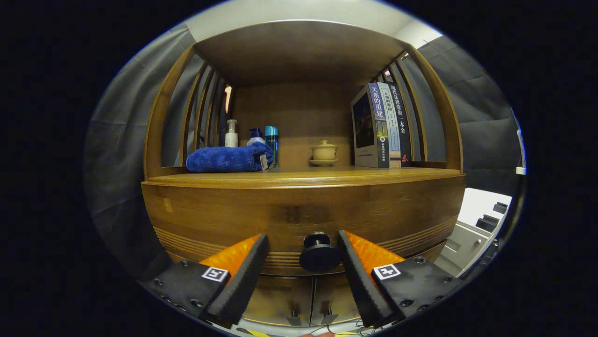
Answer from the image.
1. Distance of pixel x=298, y=151 from the lens? Report lengths in cm. Format: JSON
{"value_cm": 59.5}
2. Which one's nearer, the folded blue towel at pixel x=229, y=159 or the saucer at pixel x=323, y=163? Format: JSON
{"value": "folded blue towel"}
3. How far does the camera sit from pixel x=222, y=170? Report lengths in cm. Format: JSON
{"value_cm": 28.3}
